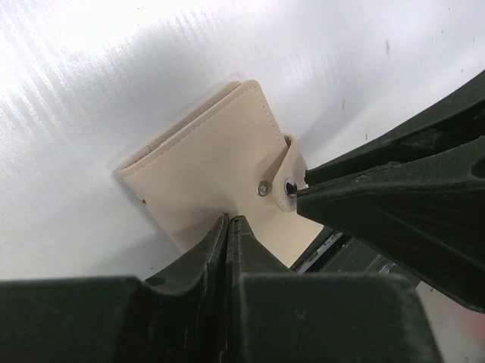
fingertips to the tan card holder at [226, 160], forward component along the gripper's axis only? Around 21 millimetres.
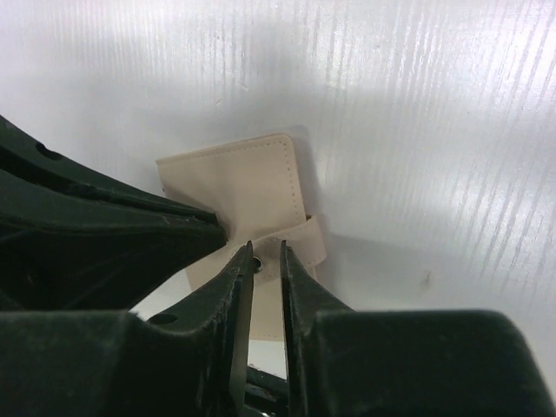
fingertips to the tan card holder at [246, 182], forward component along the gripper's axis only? Around 36 millimetres.
